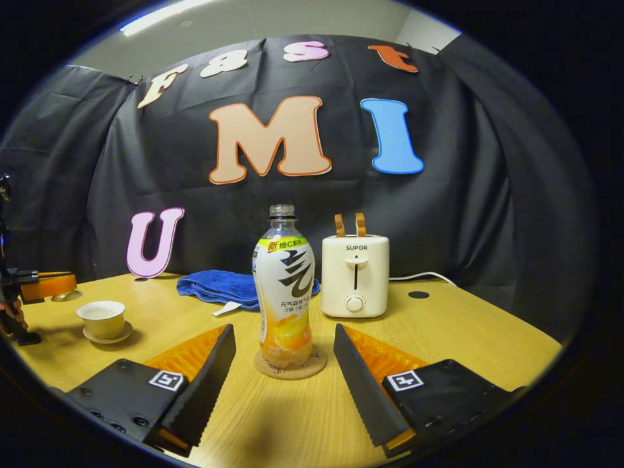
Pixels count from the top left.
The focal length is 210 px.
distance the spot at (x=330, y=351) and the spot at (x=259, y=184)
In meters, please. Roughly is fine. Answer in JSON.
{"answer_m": 0.55}

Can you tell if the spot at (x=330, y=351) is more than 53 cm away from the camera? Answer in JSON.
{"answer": false}

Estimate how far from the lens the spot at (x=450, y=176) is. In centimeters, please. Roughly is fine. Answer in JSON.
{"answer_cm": 61}

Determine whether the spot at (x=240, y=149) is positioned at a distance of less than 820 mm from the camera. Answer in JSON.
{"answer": true}

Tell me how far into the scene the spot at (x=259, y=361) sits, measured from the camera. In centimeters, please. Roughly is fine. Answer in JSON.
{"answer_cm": 23}

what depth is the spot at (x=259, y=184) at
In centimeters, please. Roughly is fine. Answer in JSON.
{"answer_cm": 62}

